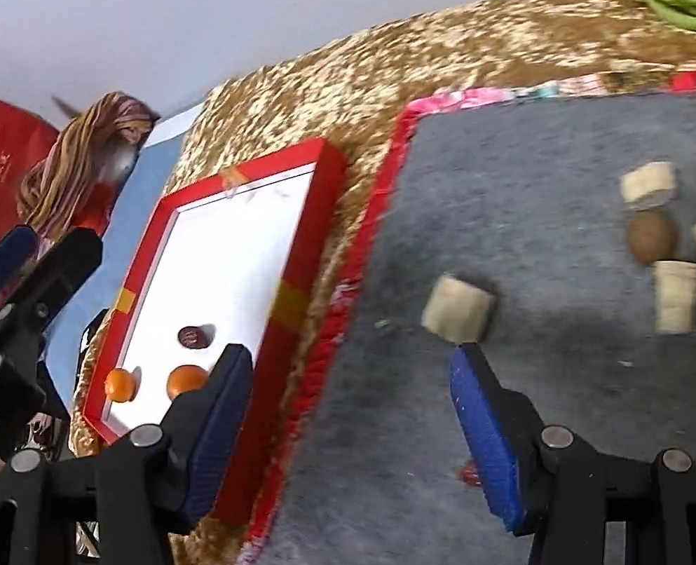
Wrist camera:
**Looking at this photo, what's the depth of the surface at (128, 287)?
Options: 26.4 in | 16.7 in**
16.7 in

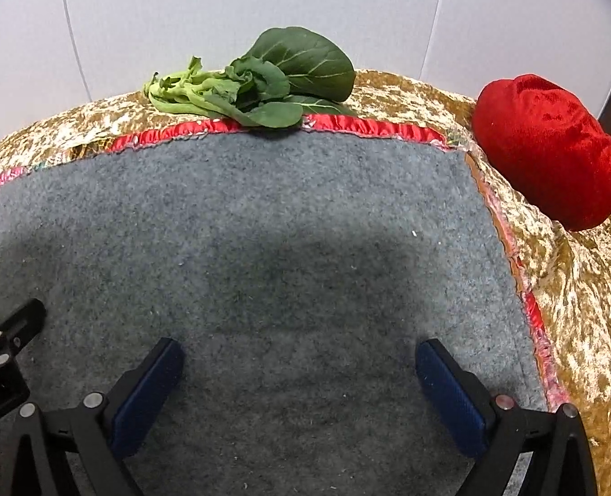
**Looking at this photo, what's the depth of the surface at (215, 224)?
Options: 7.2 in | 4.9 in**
4.9 in

